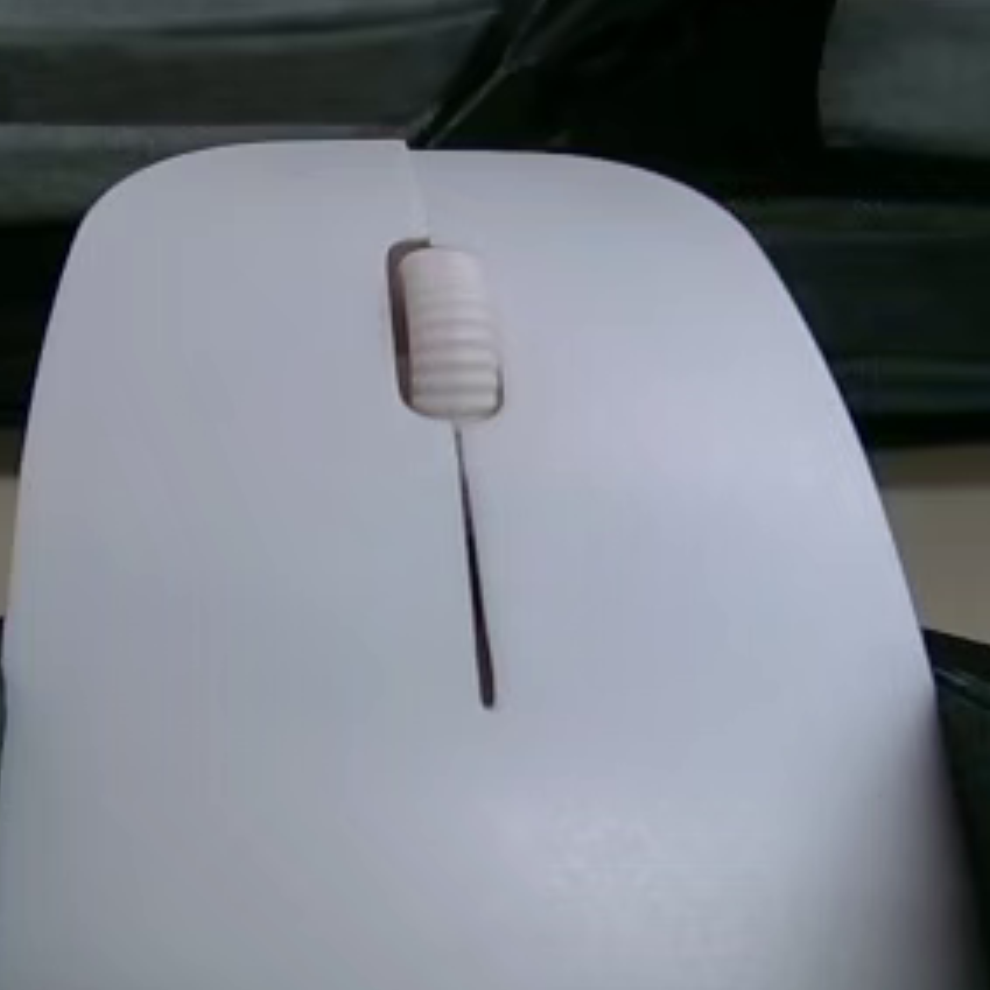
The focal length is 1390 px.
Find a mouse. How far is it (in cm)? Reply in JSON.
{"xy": [488, 956], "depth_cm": 7.2}
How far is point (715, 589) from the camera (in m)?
0.086
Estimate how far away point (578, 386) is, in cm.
9.5
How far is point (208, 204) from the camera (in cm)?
10.9
